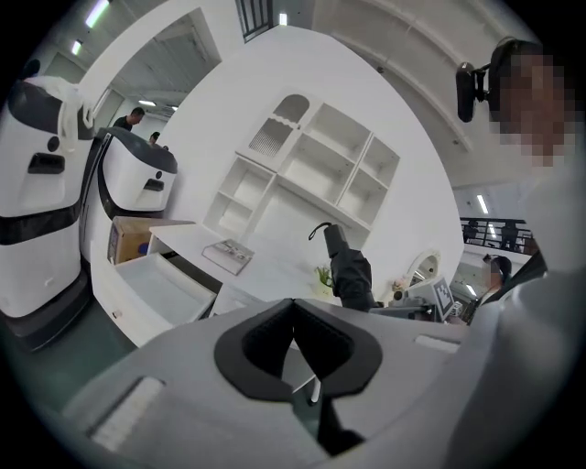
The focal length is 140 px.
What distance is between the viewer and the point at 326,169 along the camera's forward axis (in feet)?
3.445

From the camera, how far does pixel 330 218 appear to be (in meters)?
1.094

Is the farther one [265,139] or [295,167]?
[295,167]

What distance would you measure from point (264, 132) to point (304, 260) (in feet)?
3.209

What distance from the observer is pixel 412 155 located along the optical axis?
43.57 inches

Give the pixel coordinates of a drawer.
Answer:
[156,279]

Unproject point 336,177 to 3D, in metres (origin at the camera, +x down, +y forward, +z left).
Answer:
(-0.455, 1.057, -0.346)

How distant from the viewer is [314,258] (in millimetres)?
1108

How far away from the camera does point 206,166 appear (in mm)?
1005

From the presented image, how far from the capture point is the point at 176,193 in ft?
3.310

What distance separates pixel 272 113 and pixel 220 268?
0.993 meters

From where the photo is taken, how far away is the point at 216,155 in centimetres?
100.1

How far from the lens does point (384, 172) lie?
991 mm

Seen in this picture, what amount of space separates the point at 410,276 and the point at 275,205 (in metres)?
1.573

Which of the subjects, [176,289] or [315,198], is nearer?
[176,289]

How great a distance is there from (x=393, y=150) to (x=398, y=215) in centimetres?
61.7

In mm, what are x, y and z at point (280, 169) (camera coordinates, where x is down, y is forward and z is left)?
(-399, 814, 84)

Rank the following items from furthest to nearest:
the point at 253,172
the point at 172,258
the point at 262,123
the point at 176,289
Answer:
the point at 253,172 > the point at 262,123 > the point at 172,258 > the point at 176,289
